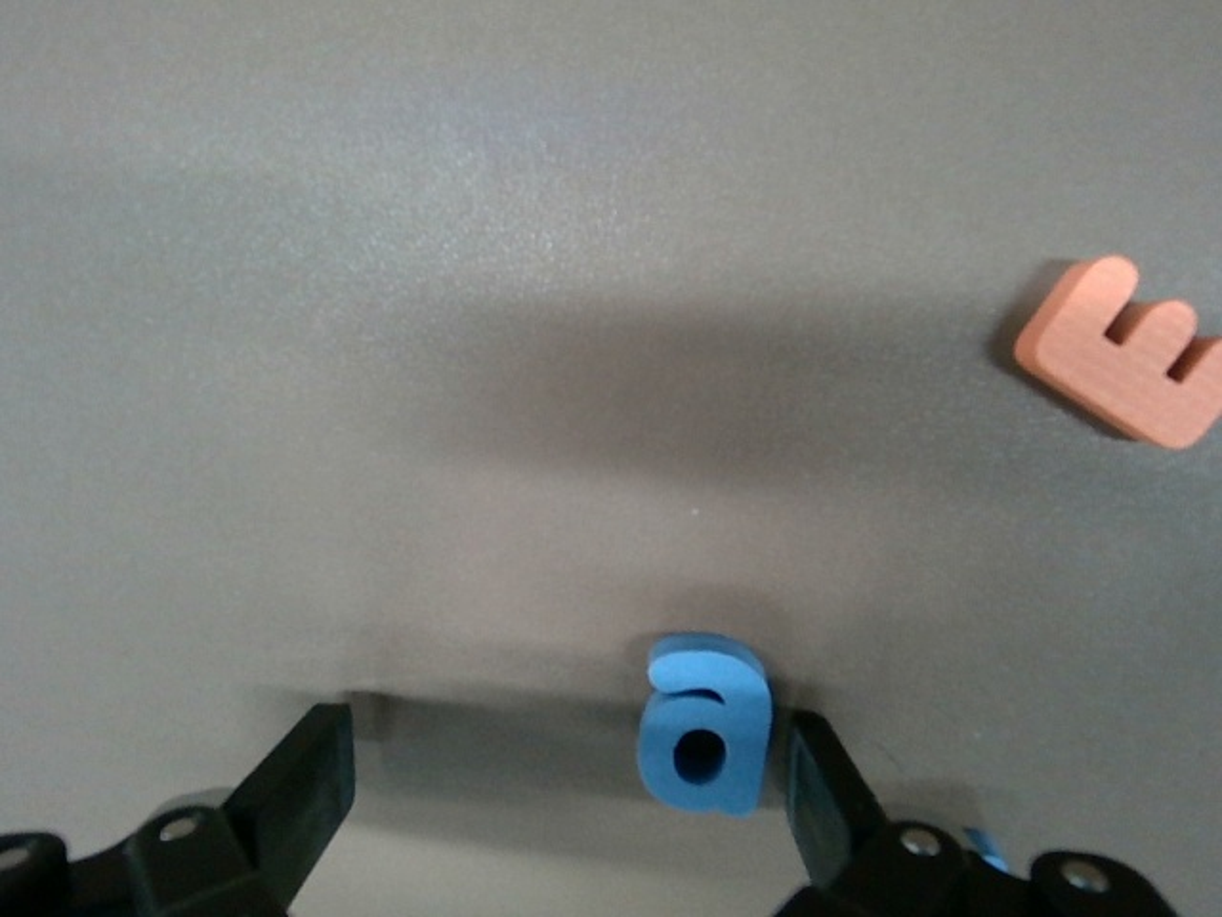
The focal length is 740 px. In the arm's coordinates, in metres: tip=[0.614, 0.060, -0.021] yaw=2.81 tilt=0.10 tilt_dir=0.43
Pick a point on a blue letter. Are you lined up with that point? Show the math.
Blue letter: pixel (701, 753)
Where the gripper would land: (570, 746)
Error right in the image: about 0.029 m
Error up in the image: about 0.009 m
Image right, in the arm's axes = (cos(yaw), sin(yaw)) = (cos(2.81), sin(2.81)) = (-0.946, 0.326)
Image up, in the arm's axes = (-sin(yaw), cos(yaw)) = (-0.326, -0.946)
Move = error right * image right + error up * image up = 0.029 * (-0.946, 0.326) + 0.009 * (-0.326, -0.946) = (-0.030, 0.001) m
New position = tip + move = (0.614, 0.060) + (-0.030, 0.001) = (0.584, 0.061) m
Length of the move = sqrt((-0.030)^2 + 0.001^2) = 0.030 m
Lined up (within 0.02 m)? 0.030 >= 0.02, so no
